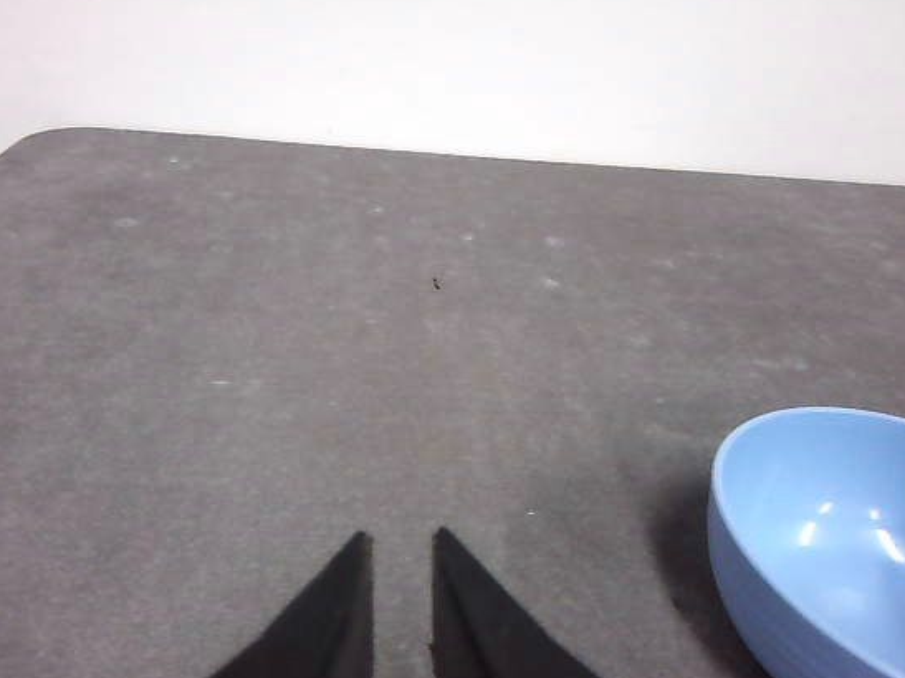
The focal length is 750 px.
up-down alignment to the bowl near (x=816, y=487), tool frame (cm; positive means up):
-7.1
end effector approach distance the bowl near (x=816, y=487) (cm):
15.1
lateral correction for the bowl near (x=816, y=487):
right
